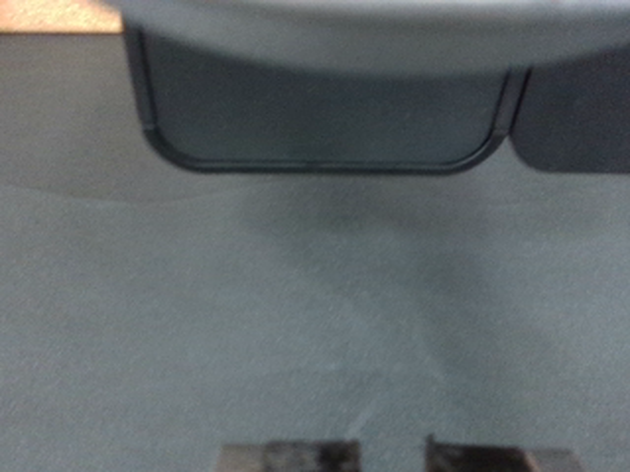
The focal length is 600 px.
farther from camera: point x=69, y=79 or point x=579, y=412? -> point x=69, y=79
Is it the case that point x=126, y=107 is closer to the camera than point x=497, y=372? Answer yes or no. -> No.
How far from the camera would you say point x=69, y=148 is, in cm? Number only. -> 37.8
